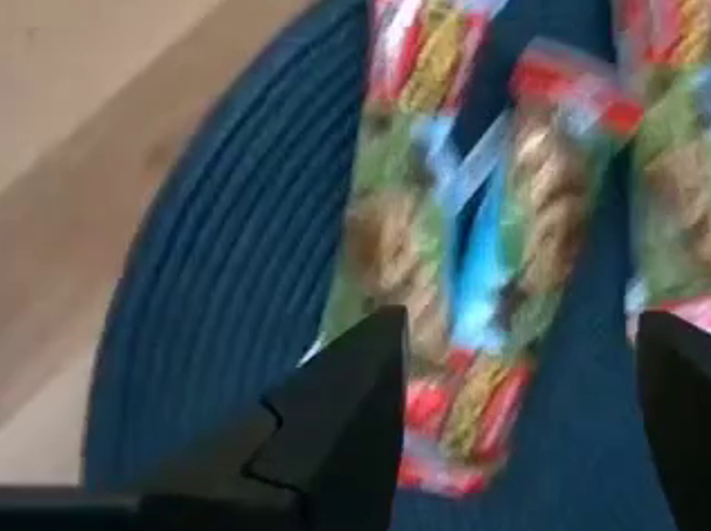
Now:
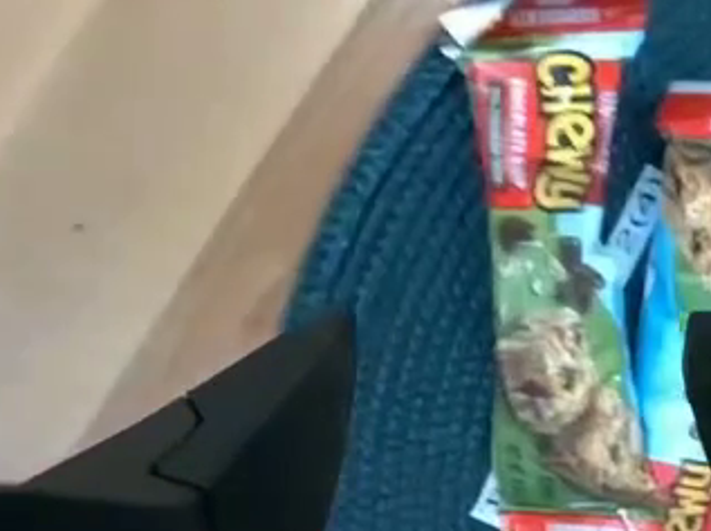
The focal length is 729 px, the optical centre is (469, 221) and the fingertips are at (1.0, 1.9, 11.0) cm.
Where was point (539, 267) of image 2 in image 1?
[392, 157]
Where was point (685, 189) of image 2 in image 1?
[521, 129]
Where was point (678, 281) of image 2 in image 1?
[501, 202]
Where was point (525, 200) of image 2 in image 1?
[392, 99]
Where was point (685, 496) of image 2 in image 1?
[472, 381]
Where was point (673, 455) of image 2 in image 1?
[470, 345]
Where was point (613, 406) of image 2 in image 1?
[426, 282]
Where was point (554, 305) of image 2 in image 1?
[397, 191]
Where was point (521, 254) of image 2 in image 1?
[380, 141]
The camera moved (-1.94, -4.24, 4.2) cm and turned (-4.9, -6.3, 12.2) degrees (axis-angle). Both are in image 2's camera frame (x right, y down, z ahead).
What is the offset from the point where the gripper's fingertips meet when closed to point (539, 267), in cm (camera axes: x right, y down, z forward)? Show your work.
Same point in image 1: (392, 157)
Lens distortion: small
Corrected for the turn = (392, 157) rotated by (4.9, 6.3, -12.2) degrees = (453, 104)
Parallax in y = 104 − 267 = -163 px
Pixels from centre = 104 − 221 = -117 px
Depth = (focal length × move down − pixels from centre × move ahead) / parallax = (729 × (-4.24) − (-117) × 4.2) / (-163) = (-3090.96 − (-491.4)) / (-163) = -2599.56 / (-163) = 15.9 cm
Right of the camera = (x − centre x) × depth / focal length = (539 − 469) × 15.9 / 729 = 1.5 cm
Down from the camera = (y − centre y) × depth / focal length = (267 − 221) × 15.9 / 729 = 1.0 cm
From the fingertips = (right, down, depth) − fingertips = (1.5, 1.0, 15.9) − (1.0, 1.9, 11.0) = (0.5, -0.9, 4.9) cm
Is that point where the fingertips would close? no
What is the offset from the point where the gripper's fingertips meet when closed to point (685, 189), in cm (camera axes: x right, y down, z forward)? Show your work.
Same point in image 1: (521, 129)
Lens distortion: small
Corrected for the turn = (521, 129) rotated by (4.9, 6.3, -12.2) degrees = (575, 46)
Parallax in y = 46 − 189 = -143 px
Pixels from centre = 46 − 221 = -175 px
Depth = (focal length × move down − pixels from centre × move ahead) / parallax = (729 × (-4.24) − (-175) × 4.2) / (-143) = (-3090.96 − (-735)) / (-143) = -2355.96 / (-143) = 16.5 cm
Right of the camera = (x − centre x) × depth / focal length = (685 − 469) × 16.5 / 729 = 4.9 cm
Down from the camera = (y − centre y) × depth / focal length = (189 − 221) × 16.5 / 729 = -0.7 cm
From the fingertips = (right, down, depth) − fingertips = (4.9, -0.7, 16.5) − (1.0, 1.9, 11.0) = (3.9, -2.6, 5.5) cm
Is that point where the fingertips would close? no
